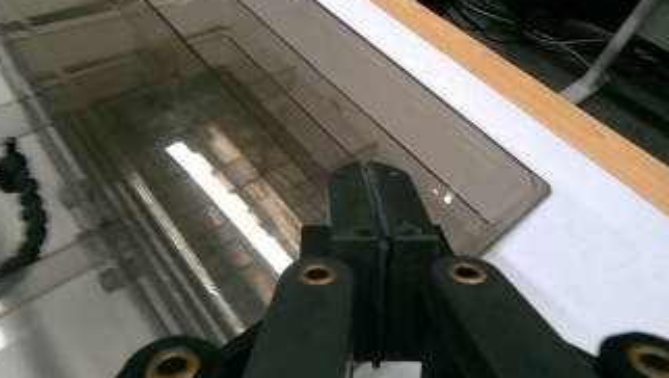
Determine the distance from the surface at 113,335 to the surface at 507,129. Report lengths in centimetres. 29.9 centimetres
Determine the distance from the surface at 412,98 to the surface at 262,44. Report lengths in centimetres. 11.0 centimetres
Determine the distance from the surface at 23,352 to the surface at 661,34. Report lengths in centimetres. 172.0 centimetres
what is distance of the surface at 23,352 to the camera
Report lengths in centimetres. 19.7 centimetres
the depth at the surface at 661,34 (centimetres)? 136.7 centimetres
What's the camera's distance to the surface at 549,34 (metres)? 1.810 metres
